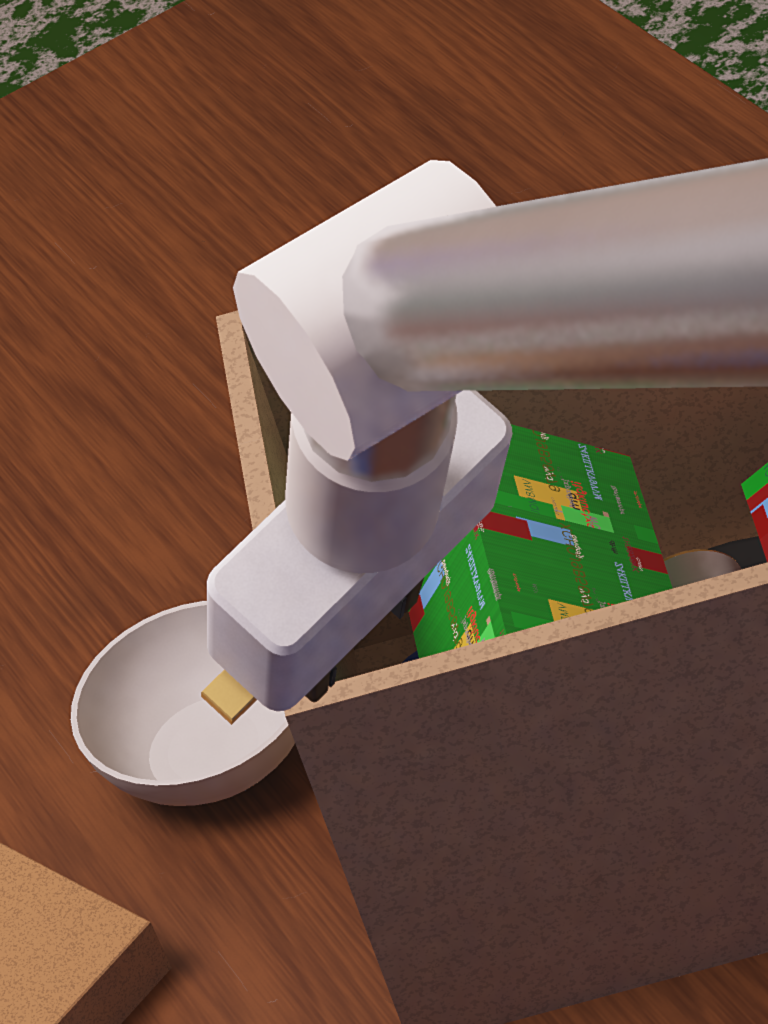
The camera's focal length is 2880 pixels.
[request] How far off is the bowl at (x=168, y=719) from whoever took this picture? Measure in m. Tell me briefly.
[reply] Depth: 1.44 m.
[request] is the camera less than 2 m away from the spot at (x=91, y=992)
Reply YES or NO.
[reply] YES
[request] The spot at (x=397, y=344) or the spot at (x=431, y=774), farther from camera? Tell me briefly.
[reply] The spot at (x=431, y=774), I'd say.
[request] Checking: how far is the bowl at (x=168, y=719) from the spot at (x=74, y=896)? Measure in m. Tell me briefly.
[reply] 0.14 m
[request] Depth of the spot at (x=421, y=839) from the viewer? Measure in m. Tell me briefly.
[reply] Looks like 1.18 m.
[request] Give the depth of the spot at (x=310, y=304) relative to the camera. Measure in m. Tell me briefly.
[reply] 0.75 m from the camera.
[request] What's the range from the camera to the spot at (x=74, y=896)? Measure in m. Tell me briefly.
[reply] 1.33 m from the camera.
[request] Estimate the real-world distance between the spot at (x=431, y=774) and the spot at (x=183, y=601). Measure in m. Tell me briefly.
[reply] Somewhere around 0.38 m.
